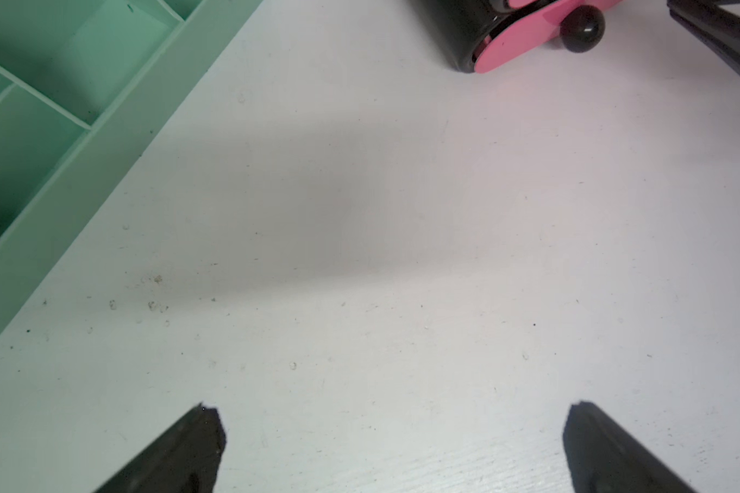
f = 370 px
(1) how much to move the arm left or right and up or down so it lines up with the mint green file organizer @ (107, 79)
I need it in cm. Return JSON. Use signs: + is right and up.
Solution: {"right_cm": -17.7, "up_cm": 5.6}
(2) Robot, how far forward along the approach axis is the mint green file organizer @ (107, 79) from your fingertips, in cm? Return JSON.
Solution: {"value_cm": 17.4}
